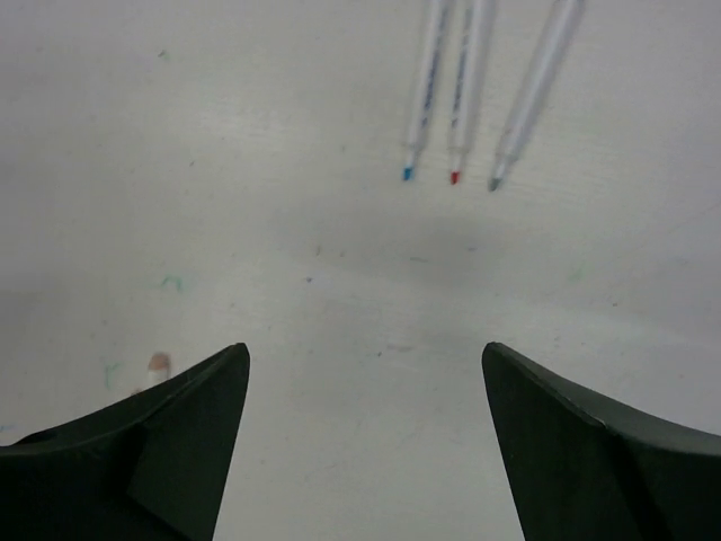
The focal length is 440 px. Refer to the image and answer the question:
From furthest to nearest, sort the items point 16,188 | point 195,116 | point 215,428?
point 16,188 > point 195,116 > point 215,428

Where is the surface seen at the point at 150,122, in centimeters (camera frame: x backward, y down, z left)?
(-28.7, -10.1, 14.3)

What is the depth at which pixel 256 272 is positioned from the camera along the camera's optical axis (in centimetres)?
29.3

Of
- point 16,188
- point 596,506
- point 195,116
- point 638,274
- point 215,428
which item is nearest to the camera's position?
point 596,506

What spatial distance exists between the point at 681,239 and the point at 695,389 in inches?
3.55

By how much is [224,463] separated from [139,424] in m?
0.051

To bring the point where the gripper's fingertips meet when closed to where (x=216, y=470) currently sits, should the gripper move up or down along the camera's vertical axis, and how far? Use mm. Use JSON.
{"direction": "down", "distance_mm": 33}

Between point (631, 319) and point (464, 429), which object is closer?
point (631, 319)

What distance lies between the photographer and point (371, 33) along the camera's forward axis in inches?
10.05

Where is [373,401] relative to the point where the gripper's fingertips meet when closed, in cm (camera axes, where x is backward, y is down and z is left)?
(-14.5, 6.5, -0.4)

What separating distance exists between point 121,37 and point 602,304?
34.2cm

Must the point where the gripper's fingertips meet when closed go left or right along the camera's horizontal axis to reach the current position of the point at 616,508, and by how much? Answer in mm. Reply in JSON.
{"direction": "right", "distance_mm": 40}

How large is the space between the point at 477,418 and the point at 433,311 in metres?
0.076

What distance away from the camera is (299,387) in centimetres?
30.2

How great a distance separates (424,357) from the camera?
11.17 inches

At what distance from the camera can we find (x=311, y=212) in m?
0.280

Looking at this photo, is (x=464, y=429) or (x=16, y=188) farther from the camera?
(x=16, y=188)

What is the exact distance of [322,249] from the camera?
11.13 inches

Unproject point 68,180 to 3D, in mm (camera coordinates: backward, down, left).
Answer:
(-304, -67, 209)

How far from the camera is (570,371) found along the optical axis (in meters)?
0.270

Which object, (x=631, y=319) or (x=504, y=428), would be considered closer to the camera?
(x=504, y=428)

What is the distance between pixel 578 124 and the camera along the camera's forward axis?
24.5cm

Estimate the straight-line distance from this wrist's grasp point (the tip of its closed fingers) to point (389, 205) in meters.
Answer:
0.137

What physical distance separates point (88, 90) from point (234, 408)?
0.272 meters

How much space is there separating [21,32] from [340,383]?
31.5 cm

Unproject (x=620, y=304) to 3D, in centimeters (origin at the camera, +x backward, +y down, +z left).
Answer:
(-25.8, 1.6, -14.7)

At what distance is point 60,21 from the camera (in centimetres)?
28.5
